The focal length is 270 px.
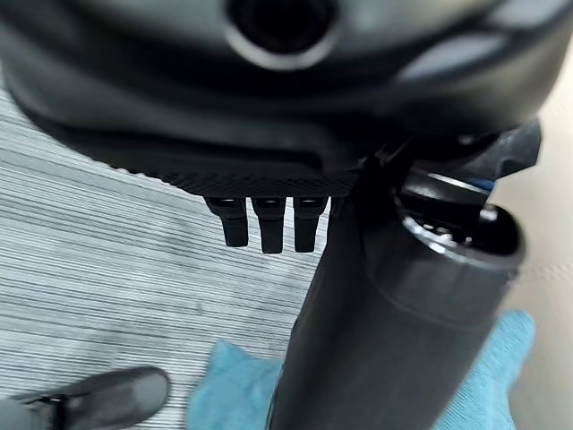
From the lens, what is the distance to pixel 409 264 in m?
0.06

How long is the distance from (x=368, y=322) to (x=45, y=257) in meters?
0.54

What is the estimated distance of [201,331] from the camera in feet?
1.52

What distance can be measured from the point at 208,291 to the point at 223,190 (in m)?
0.43

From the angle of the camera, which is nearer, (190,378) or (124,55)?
(124,55)

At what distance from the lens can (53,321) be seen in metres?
0.40

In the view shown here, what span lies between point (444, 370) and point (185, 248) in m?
0.48

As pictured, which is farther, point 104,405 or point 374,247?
point 104,405

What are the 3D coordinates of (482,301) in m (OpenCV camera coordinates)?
(0.042, 0.017, 0.062)

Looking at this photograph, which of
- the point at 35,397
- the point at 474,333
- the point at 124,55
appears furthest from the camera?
the point at 35,397

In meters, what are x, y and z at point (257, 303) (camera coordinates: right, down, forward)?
(-0.078, 0.143, 0.500)

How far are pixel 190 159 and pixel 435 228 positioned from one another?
0.06 m

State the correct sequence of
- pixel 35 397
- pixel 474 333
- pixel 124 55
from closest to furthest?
pixel 124 55 < pixel 474 333 < pixel 35 397

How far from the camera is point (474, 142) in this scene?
63 mm

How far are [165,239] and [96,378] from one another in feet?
0.73

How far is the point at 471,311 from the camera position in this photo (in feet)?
0.21

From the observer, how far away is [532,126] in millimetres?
63

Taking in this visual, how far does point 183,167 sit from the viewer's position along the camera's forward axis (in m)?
0.07

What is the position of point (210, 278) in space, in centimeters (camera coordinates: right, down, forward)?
(-15.9, 9.4, 48.6)

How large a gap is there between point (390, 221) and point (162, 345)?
0.49m

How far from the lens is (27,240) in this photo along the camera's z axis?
1.364ft

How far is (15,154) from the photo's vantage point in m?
0.43

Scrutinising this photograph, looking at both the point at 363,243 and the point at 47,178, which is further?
the point at 47,178
